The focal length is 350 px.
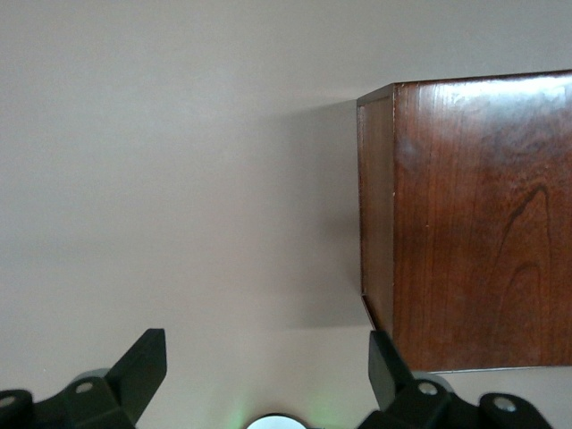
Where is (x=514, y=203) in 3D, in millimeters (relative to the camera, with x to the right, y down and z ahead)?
(245, -16, 372)

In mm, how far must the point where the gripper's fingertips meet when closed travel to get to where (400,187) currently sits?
262

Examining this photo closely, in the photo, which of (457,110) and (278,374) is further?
(278,374)

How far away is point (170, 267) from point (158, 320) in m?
0.112

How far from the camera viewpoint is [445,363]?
1.383ft

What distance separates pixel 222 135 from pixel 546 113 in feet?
1.415

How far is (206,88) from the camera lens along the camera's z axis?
548 mm

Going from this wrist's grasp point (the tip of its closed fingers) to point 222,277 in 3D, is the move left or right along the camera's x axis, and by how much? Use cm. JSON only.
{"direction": "left", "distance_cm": 11.1}

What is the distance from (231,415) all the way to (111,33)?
2.389ft

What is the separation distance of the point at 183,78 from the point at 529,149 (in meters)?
0.481

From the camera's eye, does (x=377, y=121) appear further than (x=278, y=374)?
No

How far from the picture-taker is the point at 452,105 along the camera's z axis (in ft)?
1.145

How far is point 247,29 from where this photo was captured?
526mm

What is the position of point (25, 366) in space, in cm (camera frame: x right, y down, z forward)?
(-52.2, 29.4, 68.1)

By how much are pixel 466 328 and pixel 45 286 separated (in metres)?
0.703

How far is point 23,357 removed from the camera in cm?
67.5

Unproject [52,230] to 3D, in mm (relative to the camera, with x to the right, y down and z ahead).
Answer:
(-420, 21, 610)

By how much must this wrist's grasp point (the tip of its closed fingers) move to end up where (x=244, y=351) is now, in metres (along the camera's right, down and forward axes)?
(-0.075, 0.195, 0.503)

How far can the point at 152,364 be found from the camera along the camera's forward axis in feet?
0.445

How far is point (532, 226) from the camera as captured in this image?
1.241 ft

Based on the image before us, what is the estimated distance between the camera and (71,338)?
66.4 centimetres

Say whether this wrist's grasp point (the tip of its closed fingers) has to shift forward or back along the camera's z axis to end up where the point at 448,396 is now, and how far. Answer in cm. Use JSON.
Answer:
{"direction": "back", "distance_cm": 6.2}

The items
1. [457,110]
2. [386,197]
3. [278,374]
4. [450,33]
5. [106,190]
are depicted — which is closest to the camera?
[457,110]

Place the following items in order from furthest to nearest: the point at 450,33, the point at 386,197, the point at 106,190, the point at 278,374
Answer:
1. the point at 278,374
2. the point at 106,190
3. the point at 450,33
4. the point at 386,197

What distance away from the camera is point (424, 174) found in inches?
14.44

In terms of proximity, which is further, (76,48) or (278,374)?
(278,374)

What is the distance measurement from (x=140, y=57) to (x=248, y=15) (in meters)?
0.181
